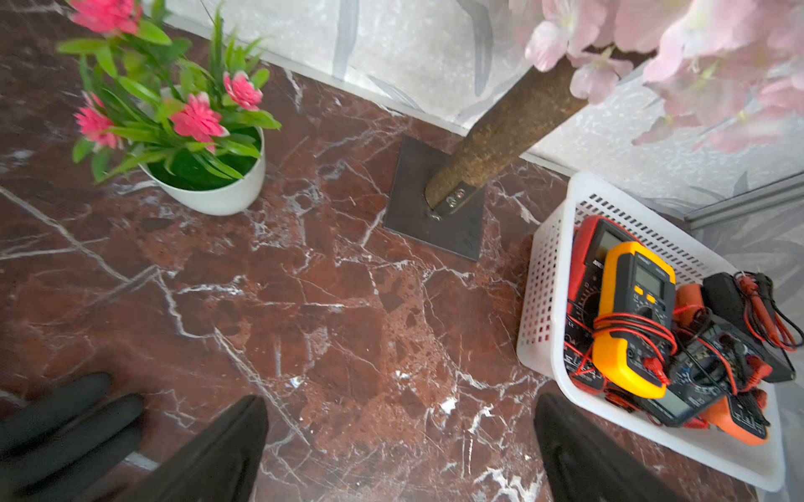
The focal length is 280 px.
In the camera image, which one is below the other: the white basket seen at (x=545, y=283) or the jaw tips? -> The jaw tips appear below the white basket seen at (x=545, y=283) in the camera image.
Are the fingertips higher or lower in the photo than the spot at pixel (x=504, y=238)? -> In the photo, the fingertips appear lower than the spot at pixel (x=504, y=238).
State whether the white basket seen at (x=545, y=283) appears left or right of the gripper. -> Right, judging by the image.
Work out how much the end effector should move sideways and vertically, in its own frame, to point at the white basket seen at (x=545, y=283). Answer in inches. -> The gripper should go 7.1 in to the right and 4.1 in down.
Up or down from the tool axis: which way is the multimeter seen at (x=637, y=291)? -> To aim directly at the multimeter seen at (x=637, y=291), the end effector must shift, in its own frame, down.
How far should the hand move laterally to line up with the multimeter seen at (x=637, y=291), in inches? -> About 9.6 in to the right.
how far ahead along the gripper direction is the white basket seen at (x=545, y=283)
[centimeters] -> 23.1 cm or so.
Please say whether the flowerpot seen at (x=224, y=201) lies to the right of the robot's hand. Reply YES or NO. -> NO
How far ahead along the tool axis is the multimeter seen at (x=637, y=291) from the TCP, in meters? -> It's 0.176 m.
